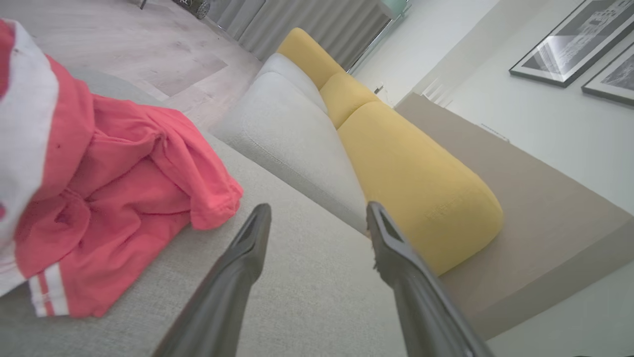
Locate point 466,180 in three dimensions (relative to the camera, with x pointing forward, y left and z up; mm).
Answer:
(752, -467, 27)

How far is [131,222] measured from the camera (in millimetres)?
186

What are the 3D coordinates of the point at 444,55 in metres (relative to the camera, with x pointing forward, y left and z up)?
(1.761, -0.939, 0.991)

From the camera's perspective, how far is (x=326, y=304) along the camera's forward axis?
308 millimetres

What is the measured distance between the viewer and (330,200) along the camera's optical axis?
0.724 meters

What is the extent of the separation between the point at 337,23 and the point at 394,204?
3314 millimetres

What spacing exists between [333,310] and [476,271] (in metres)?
0.768

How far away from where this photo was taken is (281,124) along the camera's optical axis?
2.504ft

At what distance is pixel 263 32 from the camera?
3203 mm

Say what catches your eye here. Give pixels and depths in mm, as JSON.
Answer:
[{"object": "garment", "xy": [123, 188], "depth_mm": 180}, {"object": "yellow cushion", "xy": [421, 188], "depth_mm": 818}]

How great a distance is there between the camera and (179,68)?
55.20 inches

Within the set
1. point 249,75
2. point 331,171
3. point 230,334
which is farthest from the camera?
point 249,75

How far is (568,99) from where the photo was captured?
3.783 feet

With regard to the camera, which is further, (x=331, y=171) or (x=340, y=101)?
(x=340, y=101)

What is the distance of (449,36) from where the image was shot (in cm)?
184.6

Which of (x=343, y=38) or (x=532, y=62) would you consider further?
(x=343, y=38)

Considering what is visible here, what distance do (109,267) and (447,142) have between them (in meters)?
1.449

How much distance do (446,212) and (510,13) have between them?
6.145 feet
